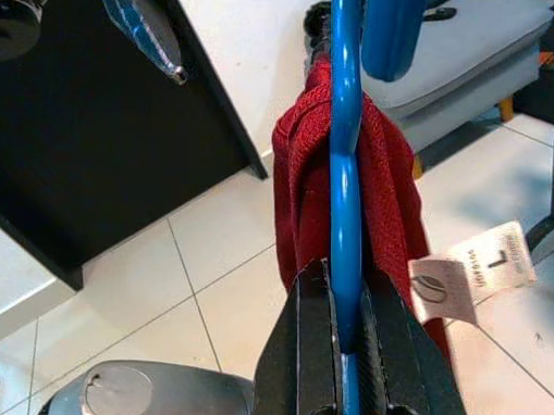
> Does point (39, 386) or point (553, 349) sit farther from the camera?
point (39, 386)
> Can you tell if point (120, 378) is closer to the camera than point (318, 387)?
no
> Of point (323, 335) and point (204, 382), is the latter farther from the camera?
yes
> What distance separates point (513, 64) from the camera? Round it.
around 101cm
> How far from point (323, 335) is point (204, 382)? Round it.
around 32cm
